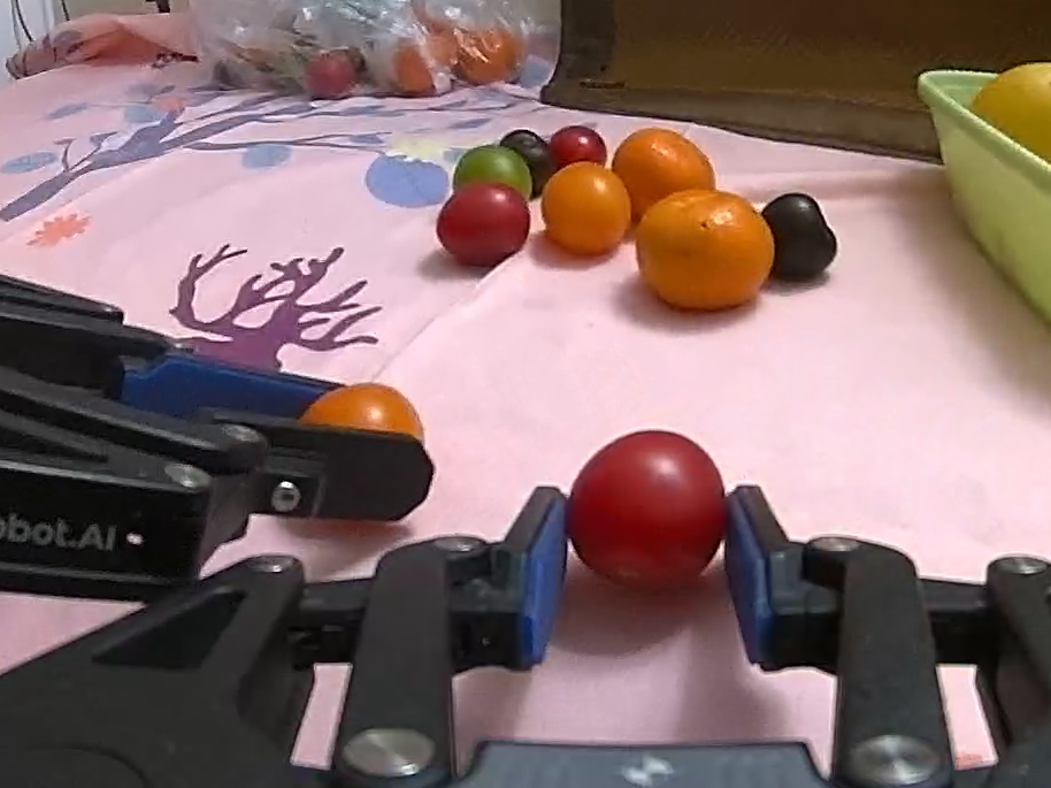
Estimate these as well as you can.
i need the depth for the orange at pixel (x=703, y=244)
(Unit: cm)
24.6 centimetres

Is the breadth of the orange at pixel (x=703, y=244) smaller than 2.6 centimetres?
No

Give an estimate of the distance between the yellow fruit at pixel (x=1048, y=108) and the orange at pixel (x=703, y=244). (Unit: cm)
14.6 centimetres

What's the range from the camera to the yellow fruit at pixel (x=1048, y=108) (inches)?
11.1 inches

